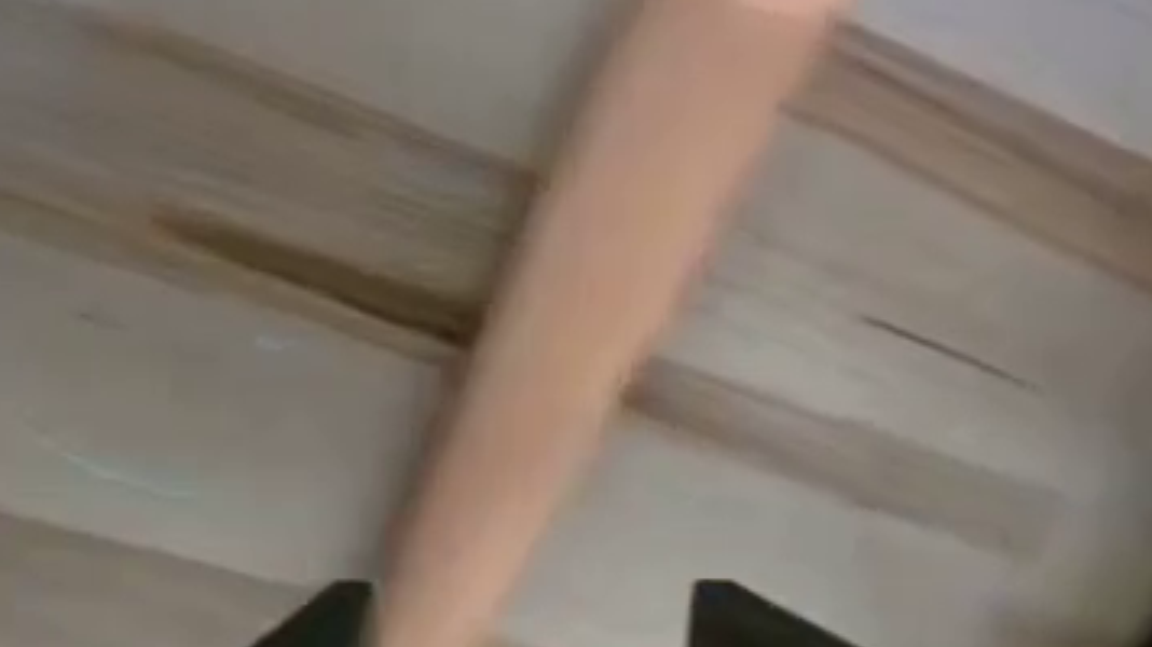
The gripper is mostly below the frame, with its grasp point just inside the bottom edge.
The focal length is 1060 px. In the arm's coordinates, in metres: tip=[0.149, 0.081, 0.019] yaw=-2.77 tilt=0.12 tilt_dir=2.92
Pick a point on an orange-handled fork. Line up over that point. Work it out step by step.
Orange-handled fork: pixel (558, 302)
Spot straight below the gripper: (512, 495)
Gap right in the picture ~ 0.005 m
Gap up in the picture ~ 0.026 m
Picture right, in the arm's axes = (cos(yaw), sin(yaw)) = (cos(-2.77), sin(-2.77)) = (-0.932, -0.363)
Picture up, in the arm's axes = (-sin(yaw), cos(yaw)) = (0.363, -0.932)
Move = gap right * picture right + gap up * picture up = 0.005 * (-0.932, -0.363) + 0.026 * (0.363, -0.932) = (0.005, -0.026) m
Goal = tip + move = (0.149, 0.081) + (0.005, -0.026) = (0.154, 0.055) m
Distance to move = sqrt(0.005**2 + (-0.026)**2) = 0.026 m
Lined up to begin with (within 0.02 m)? 0.026 >= 0.02, so no
